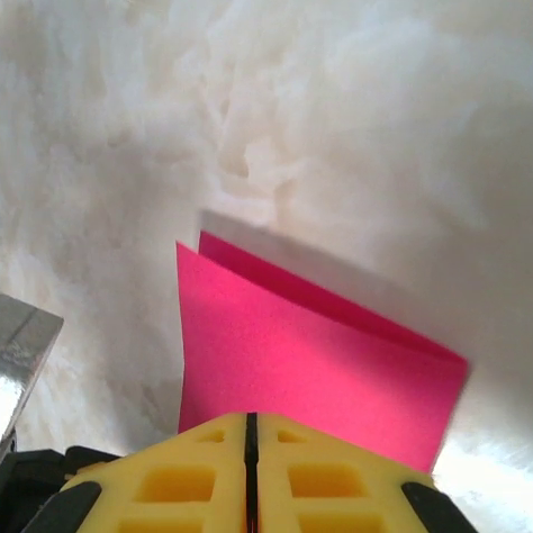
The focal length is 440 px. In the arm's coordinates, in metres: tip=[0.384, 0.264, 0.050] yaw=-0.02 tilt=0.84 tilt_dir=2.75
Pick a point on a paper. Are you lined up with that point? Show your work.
Paper: pixel (274, 344)
Spot straight below the gripper: (356, 380)
Error right in the picture ≈ -0.029 m
Error up in the picture ≈ 0.003 m
Picture right, in the arm's axes = (cos(yaw), sin(yaw)) = (cos(-0.02), sin(-0.02)) = (1.000, -0.020)
Picture up, in the arm's axes = (-sin(yaw), cos(yaw)) = (0.020, 1.000)
Move = error right × picture right + error up × picture up = -0.029 × (1.000, -0.020) + 0.003 × (0.020, 1.000) = (-0.029, 0.004) m
Target = tip + move = (0.384, 0.264) + (-0.029, 0.004) = (0.355, 0.268) m
Length of the move = √((-0.029)² + 0.004²) = 0.029 m
Lined up (within 0.02 m)? 0.029 ≥ 0.02, so no
